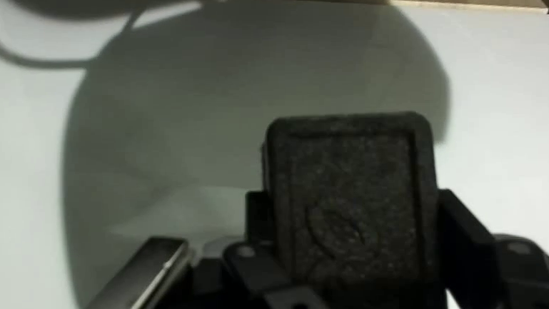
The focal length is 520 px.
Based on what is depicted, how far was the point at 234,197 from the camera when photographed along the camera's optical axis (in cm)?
27.5

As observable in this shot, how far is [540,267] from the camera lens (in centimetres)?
11.8

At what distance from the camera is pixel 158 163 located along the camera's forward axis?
290 millimetres

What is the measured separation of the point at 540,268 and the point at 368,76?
0.271 m

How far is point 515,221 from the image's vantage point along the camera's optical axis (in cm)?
27.4

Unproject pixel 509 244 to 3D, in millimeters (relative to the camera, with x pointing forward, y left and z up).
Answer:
(128, -57, -22)

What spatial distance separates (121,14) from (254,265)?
365 mm

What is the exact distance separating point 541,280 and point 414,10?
1.268 feet

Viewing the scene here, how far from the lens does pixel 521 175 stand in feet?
0.991

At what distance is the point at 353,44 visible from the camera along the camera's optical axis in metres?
0.409

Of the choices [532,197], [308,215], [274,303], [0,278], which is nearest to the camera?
[274,303]

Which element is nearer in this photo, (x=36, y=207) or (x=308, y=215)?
(x=308, y=215)

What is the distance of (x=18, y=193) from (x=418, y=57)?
29.0 centimetres

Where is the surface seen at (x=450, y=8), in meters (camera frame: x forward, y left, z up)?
(0.466, -0.153, 0.128)

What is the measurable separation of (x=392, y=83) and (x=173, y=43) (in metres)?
0.164

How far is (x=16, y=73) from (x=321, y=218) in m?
0.286

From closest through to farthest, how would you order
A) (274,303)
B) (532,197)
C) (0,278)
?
(274,303) < (0,278) < (532,197)

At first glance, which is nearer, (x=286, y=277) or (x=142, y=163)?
(x=286, y=277)

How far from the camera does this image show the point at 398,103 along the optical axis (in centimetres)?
35.3

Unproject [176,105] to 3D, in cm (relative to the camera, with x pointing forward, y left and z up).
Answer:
(33.5, 6.3, 3.2)

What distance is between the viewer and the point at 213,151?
30.2 centimetres

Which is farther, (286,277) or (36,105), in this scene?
(36,105)

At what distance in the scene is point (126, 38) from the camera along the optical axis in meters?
0.399
